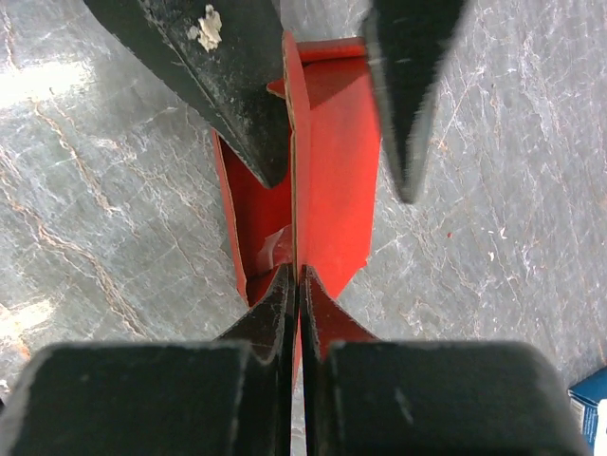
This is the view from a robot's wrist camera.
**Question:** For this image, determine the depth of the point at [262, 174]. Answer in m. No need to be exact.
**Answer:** The depth is 0.13 m.

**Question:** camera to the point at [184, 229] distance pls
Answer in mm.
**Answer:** The point at [184, 229] sits about 200 mm away.

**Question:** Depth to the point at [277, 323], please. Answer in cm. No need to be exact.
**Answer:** 9 cm or so.

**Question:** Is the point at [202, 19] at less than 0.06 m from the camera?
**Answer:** No

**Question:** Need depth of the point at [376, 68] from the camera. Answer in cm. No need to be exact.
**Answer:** Close to 8 cm.

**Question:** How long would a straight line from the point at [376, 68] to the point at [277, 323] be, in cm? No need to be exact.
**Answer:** Close to 6 cm.

